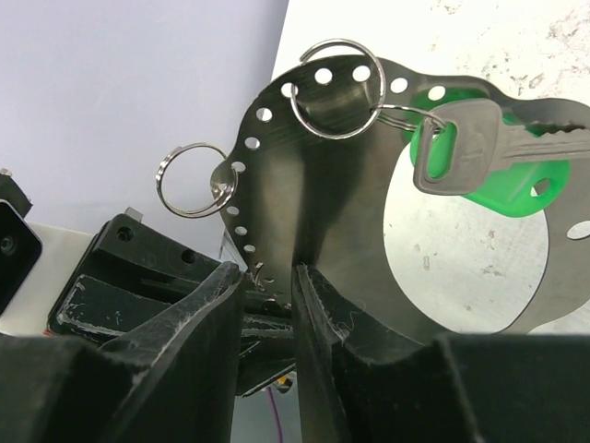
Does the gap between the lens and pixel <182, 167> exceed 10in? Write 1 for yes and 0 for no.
1
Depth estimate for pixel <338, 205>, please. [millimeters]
I'd say 126mm.
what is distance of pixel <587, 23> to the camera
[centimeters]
It's roughly 25.2cm from the lens.
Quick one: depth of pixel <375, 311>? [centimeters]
Depth: 15.8cm.
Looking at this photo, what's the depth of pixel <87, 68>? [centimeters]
58.4cm.
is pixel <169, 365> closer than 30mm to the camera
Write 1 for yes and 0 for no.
0
